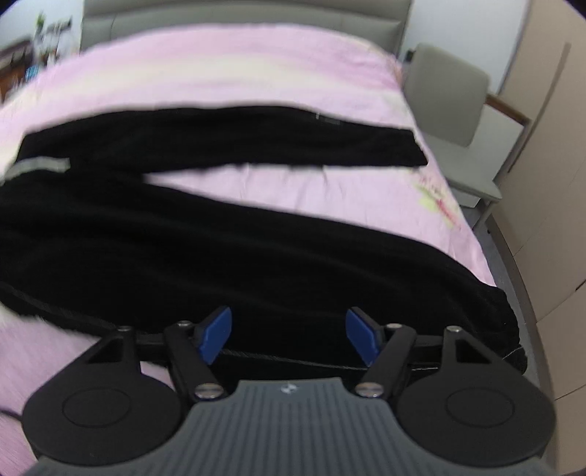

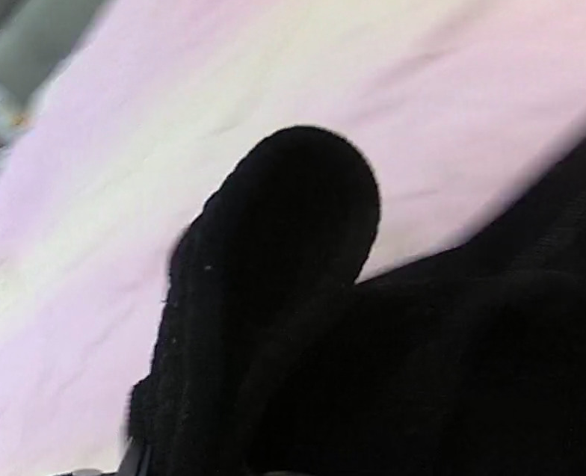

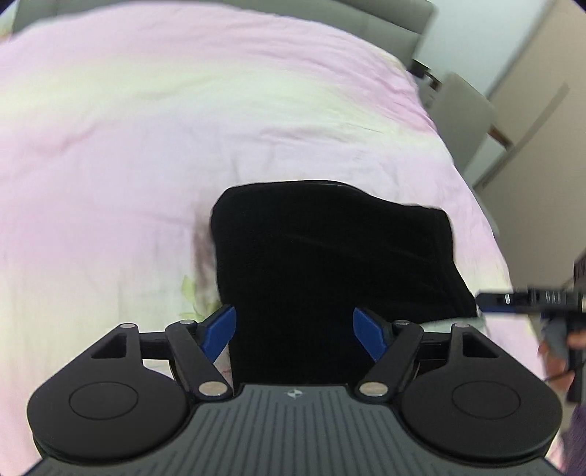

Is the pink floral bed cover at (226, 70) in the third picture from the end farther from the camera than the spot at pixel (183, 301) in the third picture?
Yep

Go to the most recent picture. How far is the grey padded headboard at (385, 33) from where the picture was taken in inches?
~33.4 in

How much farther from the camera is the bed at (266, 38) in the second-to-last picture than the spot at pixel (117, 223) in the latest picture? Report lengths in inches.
10.7 in

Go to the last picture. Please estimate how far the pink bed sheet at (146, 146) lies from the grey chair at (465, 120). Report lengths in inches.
~47.8 in

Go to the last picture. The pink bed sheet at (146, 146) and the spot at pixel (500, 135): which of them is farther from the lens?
The spot at pixel (500, 135)

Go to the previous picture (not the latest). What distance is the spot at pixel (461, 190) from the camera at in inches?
~11.7 in

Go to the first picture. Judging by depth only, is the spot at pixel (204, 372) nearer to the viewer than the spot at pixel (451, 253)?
Yep

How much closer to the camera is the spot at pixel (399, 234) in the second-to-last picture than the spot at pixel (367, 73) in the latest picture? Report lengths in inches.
15.9 in

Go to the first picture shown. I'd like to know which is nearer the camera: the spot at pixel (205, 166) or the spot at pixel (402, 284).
The spot at pixel (402, 284)

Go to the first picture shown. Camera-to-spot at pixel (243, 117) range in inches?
~17.9 in

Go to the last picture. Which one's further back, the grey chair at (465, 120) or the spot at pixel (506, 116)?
The spot at pixel (506, 116)

